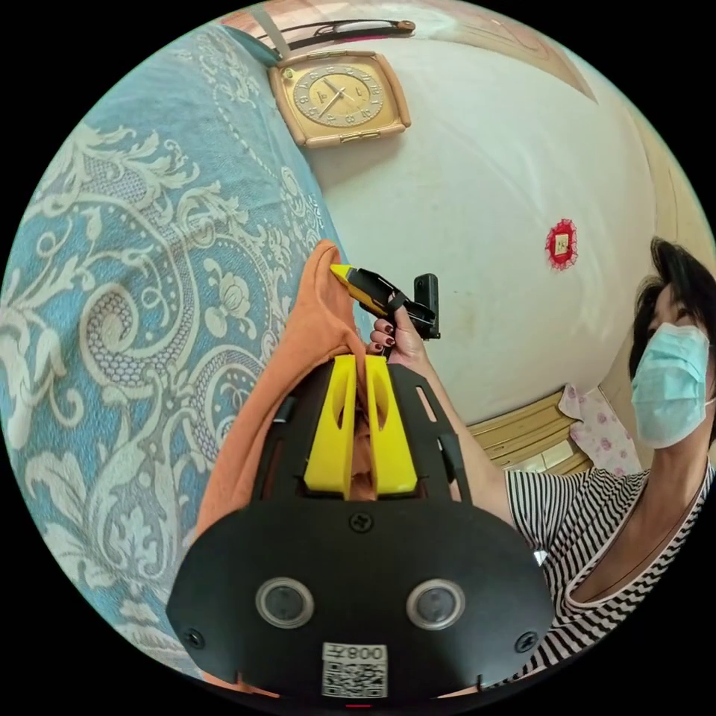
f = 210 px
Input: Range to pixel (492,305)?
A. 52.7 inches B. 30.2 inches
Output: A
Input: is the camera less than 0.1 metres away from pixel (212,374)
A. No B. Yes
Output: A
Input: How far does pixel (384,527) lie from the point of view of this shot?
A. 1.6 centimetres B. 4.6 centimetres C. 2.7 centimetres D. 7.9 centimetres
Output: B
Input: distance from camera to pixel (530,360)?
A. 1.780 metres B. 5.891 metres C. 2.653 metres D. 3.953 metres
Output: A
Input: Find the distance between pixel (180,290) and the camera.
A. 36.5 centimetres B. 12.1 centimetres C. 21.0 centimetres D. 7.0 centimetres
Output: B
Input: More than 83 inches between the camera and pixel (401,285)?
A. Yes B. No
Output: B
